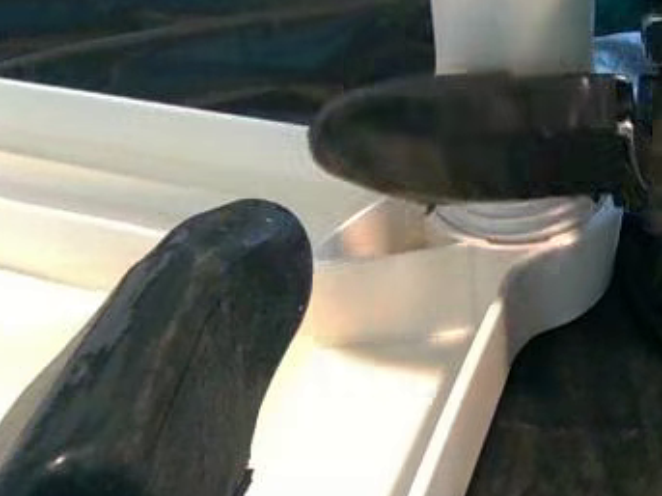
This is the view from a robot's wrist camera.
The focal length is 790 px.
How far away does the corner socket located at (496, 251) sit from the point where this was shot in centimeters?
About 19cm.

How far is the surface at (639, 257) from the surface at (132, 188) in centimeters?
About 16cm.

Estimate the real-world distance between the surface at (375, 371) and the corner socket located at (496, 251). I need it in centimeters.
About 4cm.

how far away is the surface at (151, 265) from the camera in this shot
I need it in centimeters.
About 8cm.

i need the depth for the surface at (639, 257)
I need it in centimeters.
About 20cm.

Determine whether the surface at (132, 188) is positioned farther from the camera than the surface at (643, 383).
Yes.

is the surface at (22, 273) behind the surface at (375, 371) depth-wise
Yes.

